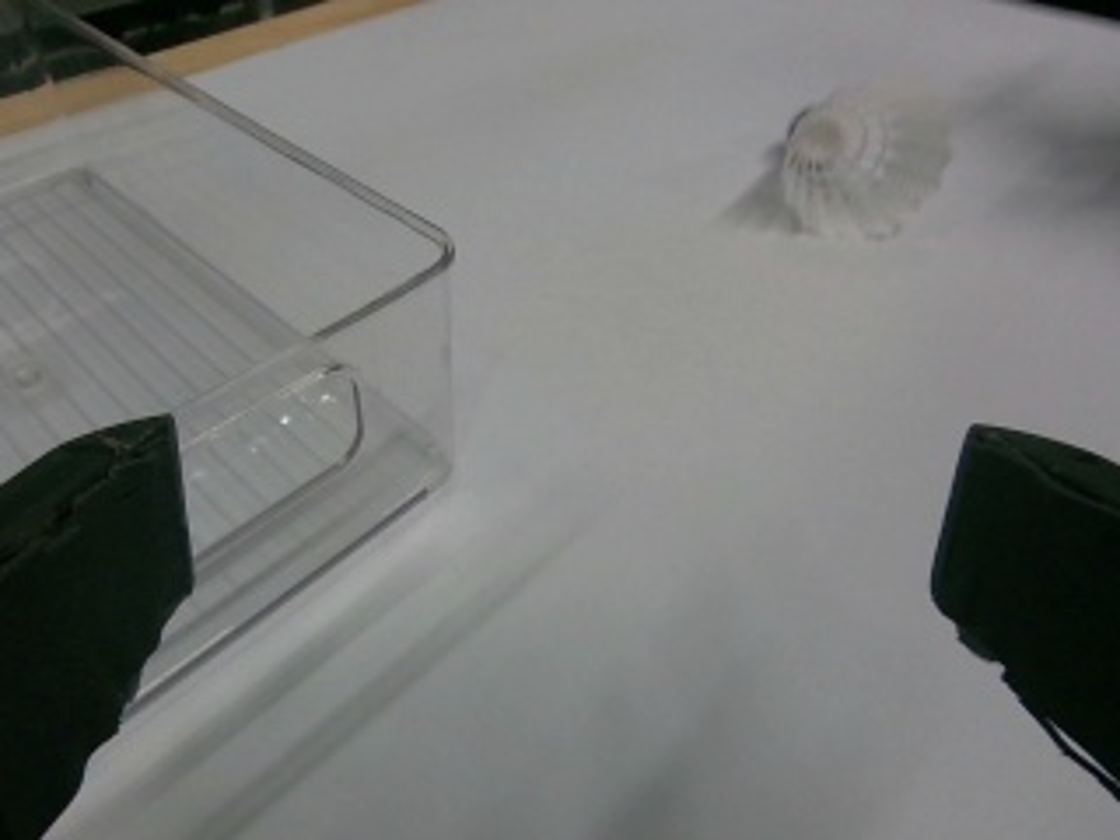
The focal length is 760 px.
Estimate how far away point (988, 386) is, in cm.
25.8
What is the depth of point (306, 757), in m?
0.17
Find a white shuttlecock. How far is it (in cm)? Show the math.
Location: (869, 141)
Opposite edges: (782, 162), (946, 162)
Span in pixels = 946 - 782 = 164 px
True span: about 6.6 cm
Distance = focal length * true span / span in pixels = 760 * 6.6 / 164 = 30.6 cm
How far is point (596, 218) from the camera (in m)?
0.32
